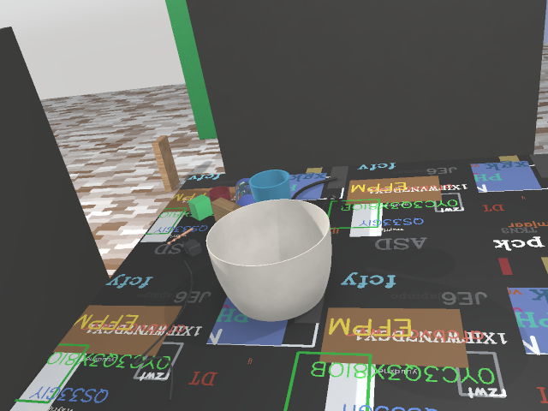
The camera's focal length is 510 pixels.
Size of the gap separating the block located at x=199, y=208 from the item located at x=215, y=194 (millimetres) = 19
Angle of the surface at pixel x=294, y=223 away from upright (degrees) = 5
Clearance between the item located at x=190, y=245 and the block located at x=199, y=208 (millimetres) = 80
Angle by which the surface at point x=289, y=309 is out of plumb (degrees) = 17
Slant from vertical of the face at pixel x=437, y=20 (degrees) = 0
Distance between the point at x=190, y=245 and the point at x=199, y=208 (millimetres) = 118
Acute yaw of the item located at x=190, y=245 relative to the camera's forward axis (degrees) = 27
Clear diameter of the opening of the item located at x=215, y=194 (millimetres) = 41
